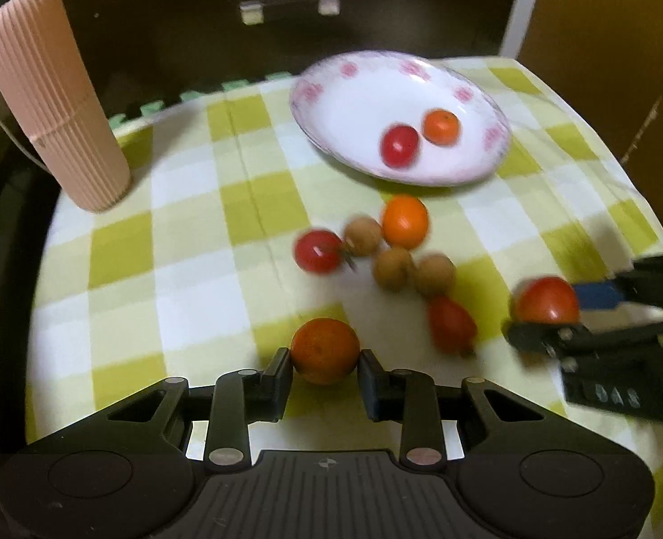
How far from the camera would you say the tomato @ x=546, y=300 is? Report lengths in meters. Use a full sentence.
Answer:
Measured from the camera, the tomato @ x=546, y=300 is 0.158 m away.
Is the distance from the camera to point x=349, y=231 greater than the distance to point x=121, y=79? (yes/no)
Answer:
no
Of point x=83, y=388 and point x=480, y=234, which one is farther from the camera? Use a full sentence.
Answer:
Of the two, point x=480, y=234 and point x=83, y=388, the farther is point x=480, y=234.
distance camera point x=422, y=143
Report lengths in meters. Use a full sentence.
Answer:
From where the picture was taken, point x=422, y=143 is about 0.255 m away.
